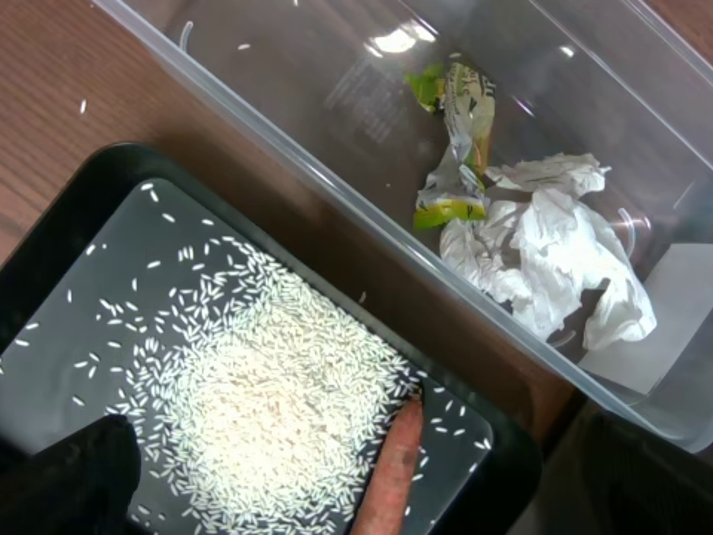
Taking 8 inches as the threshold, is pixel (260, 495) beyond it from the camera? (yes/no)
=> yes
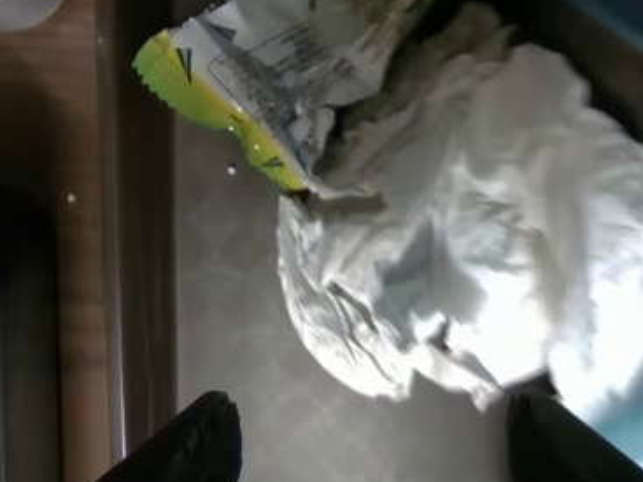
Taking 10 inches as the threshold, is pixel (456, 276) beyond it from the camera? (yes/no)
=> no
